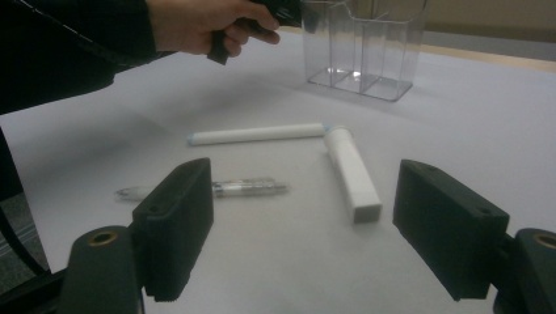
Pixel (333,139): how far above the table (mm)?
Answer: About 22 millimetres.
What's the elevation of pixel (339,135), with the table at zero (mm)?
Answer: About 25 millimetres.
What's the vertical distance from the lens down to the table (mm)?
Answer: About 166 millimetres.
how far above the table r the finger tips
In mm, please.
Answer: About 91 millimetres.
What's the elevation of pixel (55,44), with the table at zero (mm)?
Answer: About 108 millimetres.
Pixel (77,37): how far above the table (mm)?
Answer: About 110 millimetres.
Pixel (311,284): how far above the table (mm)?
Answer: About 0 millimetres.
